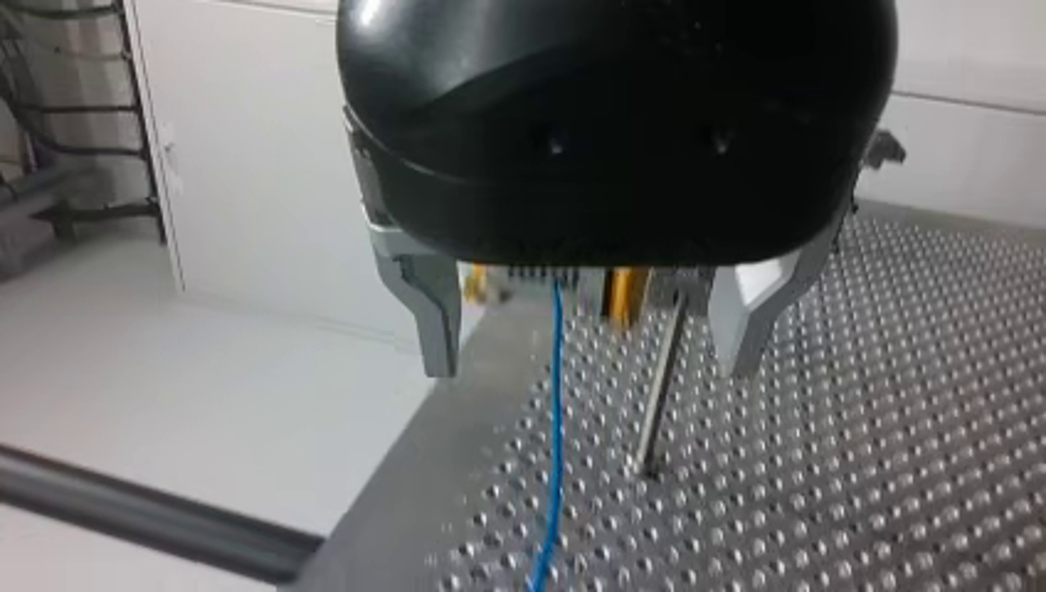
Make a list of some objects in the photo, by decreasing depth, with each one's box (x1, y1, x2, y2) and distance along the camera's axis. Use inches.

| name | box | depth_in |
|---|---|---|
| black pipe | [37, 200, 158, 222] | 75.0 |
| black pipe | [113, 0, 168, 244] | 72.1 |
| white cabinet | [136, 0, 417, 348] | 57.5 |
| white cabinet | [859, 0, 1046, 229] | 43.9 |
| metal rod | [634, 294, 688, 479] | 15.8 |
| black pipe | [0, 446, 323, 585] | 15.1 |
| yellow object | [464, 264, 488, 303] | 11.2 |
| yellow object | [609, 266, 651, 328] | 10.3 |

